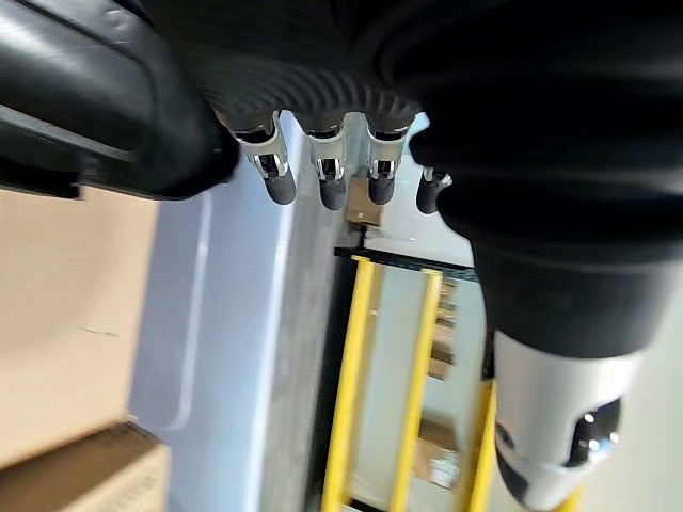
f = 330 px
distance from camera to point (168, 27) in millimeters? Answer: about 67 millimeters
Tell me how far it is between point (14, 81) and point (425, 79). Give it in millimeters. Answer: about 210 millimeters
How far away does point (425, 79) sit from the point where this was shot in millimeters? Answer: about 56 millimeters
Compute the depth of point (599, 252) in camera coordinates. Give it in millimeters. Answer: about 47 millimeters
